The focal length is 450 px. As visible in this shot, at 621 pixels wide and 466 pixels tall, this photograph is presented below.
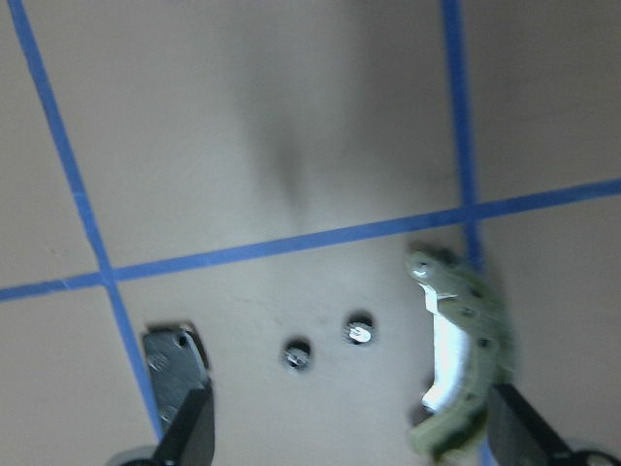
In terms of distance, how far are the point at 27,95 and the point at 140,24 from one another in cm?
8.3

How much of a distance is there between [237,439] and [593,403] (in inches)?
10.15

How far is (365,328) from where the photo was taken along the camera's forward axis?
0.304 metres

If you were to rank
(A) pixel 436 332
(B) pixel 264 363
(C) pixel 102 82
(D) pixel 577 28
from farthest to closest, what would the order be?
(B) pixel 264 363 > (A) pixel 436 332 > (C) pixel 102 82 > (D) pixel 577 28

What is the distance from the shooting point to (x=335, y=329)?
307mm

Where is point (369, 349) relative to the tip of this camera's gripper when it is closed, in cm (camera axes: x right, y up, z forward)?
(2.6, -2.2, 15.0)

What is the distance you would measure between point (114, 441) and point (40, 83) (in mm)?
261

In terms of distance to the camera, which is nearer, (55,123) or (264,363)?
(55,123)

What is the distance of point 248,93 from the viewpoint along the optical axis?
0.862ft

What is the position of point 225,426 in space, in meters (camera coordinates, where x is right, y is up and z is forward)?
(-0.065, -0.143, 0.336)

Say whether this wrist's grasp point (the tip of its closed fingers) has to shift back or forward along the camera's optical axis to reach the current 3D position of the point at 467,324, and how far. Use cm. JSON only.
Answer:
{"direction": "forward", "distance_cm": 12.2}

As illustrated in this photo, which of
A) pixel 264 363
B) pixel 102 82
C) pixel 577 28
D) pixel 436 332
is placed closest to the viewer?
pixel 577 28

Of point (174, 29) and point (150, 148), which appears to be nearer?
point (174, 29)

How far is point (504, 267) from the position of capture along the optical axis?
0.287 metres

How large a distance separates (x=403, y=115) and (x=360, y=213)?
0.208 feet

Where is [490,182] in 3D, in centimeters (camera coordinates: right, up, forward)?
(10.6, 3.2, 27.0)

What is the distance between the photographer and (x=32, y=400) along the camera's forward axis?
33.7 centimetres

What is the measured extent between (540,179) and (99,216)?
0.276 meters

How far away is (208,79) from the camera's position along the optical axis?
0.857ft

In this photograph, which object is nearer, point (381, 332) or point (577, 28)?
point (577, 28)

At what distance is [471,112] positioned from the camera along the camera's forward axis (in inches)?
10.18

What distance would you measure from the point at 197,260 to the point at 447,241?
0.162m

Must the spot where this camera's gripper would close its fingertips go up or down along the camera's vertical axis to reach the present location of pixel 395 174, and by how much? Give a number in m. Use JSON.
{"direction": "up", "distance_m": 0.094}

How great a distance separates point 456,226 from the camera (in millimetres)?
280

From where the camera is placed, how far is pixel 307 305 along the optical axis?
0.302 meters

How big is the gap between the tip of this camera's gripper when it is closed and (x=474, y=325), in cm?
15.0

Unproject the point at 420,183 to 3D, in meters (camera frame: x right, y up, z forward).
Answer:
(0.065, 0.031, 0.273)
